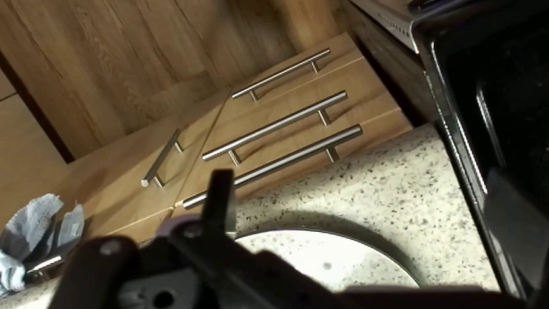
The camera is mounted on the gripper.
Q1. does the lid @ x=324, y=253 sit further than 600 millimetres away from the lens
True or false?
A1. False

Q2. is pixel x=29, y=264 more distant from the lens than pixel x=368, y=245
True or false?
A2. True

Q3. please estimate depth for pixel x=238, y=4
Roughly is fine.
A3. Estimated at 1146 millimetres.

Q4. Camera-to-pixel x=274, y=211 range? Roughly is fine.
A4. 399 millimetres from the camera.

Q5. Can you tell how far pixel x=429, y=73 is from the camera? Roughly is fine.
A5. I'd estimate 314 millimetres.

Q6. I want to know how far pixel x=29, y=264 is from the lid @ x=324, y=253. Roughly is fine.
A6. Close to 365 millimetres.

